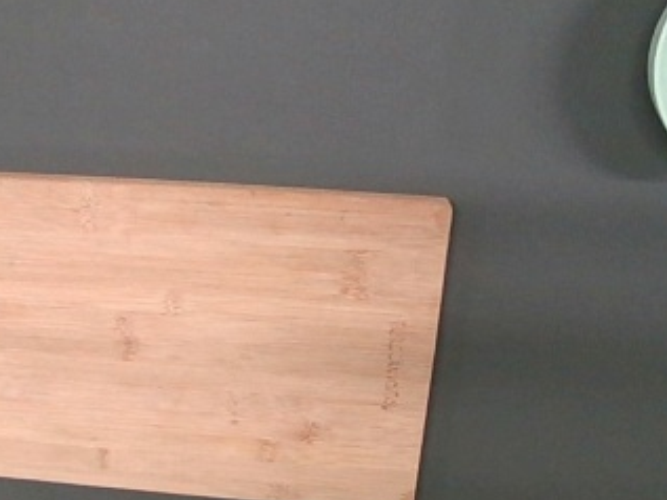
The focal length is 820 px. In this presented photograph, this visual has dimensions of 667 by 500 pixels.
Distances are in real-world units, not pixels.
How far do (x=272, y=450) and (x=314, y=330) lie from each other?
10.1cm

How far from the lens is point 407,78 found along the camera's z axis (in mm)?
523

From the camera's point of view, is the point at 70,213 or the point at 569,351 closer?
the point at 70,213

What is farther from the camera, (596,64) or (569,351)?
(569,351)

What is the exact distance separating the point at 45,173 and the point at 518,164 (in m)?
0.312

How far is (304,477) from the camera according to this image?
59.9 cm

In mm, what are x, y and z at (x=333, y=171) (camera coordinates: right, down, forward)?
(-1, -51, 539)

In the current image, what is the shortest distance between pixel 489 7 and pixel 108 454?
16.00 inches

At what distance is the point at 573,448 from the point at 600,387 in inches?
2.00

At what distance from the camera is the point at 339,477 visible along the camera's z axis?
0.600 metres

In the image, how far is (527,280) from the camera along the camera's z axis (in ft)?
1.856

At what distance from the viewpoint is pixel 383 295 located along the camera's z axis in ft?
1.817

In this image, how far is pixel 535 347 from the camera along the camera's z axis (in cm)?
58.1

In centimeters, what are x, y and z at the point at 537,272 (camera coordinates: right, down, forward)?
(13.4, 1.5, 56.5)

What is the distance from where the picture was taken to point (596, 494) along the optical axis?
2.027 ft

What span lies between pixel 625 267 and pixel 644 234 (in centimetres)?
2.5

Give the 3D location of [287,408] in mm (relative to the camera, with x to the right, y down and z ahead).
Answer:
(-34, 113, 580)

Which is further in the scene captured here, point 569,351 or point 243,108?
point 569,351

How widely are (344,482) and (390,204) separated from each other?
0.212 metres

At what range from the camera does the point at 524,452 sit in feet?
1.990

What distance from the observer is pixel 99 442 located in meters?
0.589
